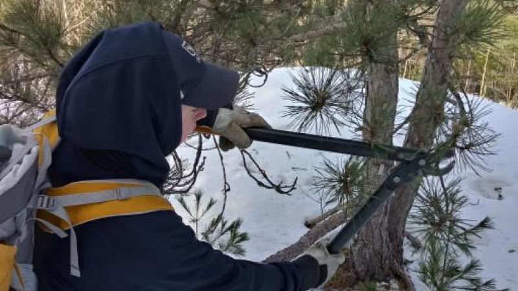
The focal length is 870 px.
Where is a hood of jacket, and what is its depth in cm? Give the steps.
Pixel: (118, 108)
Edge pixels: (100, 178), (142, 22)
Apparent span = sqrt((142 - 100)**2 + (178 - 22)**2) = 162 px
Real span ~ 31.4 cm
Distance from the camera = focal length * real span / apparent span = 870 * 31.4 / 162 = 168.6 cm
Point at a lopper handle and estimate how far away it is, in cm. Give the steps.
Pixel: (327, 144)
Edge pixels: (197, 127), (419, 154)
Apparent span = sqrt((419 - 197)**2 + (154 - 127)**2) = 224 px
Real span ~ 54.4 cm
Distance from the camera = focal length * real span / apparent span = 870 * 54.4 / 224 = 211.3 cm
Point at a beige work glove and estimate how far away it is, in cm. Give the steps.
Pixel: (236, 127)
Edge pixels: (217, 134), (262, 118)
Apparent span = sqrt((262 - 217)**2 + (134 - 118)**2) = 48 px
Real span ~ 12.2 cm
Distance from the camera = focal length * real span / apparent span = 870 * 12.2 / 48 = 221.1 cm
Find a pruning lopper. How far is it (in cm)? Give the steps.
Pixel: (361, 149)
Edge pixels: (196, 129), (450, 170)
Apparent span = sqrt((450 - 196)**2 + (170 - 129)**2) = 257 px
Real span ~ 62.8 cm
Distance from the camera = focal length * real span / apparent span = 870 * 62.8 / 257 = 212.6 cm
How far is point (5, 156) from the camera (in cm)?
172.7
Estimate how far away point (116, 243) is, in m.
1.686
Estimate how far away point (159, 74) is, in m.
1.690
